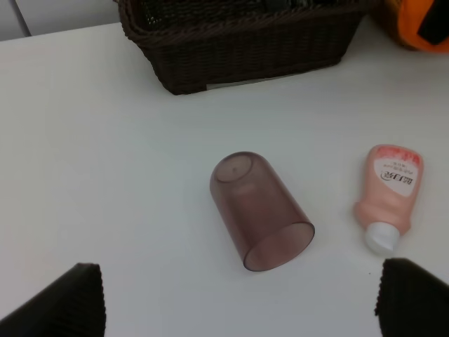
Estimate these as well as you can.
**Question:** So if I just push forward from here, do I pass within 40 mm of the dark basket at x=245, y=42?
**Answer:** yep

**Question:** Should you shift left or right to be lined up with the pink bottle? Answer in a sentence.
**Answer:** Relative to the end effector, the pink bottle falls on the right.

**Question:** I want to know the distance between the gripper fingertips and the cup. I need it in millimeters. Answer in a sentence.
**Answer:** The distance from the fingertips to the cup is 209 mm.

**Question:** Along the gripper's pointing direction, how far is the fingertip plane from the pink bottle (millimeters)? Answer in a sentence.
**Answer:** Along the gripper's pointing direction, the pink bottle lies ahead of the fingertips by 221 mm.

